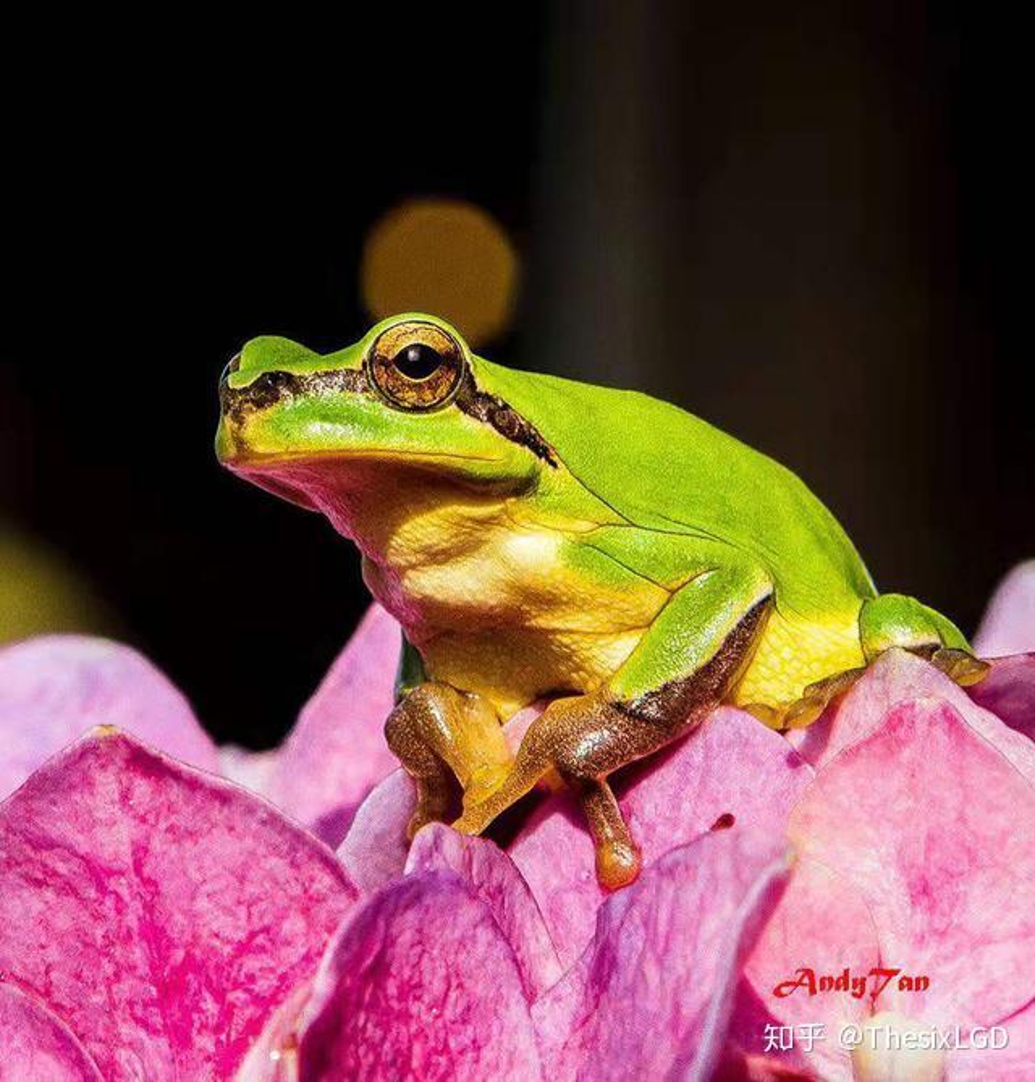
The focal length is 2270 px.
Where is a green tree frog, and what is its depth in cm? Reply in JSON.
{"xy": [560, 566], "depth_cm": 10.7}
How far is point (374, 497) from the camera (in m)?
0.107
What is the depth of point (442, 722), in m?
0.106
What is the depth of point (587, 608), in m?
0.107
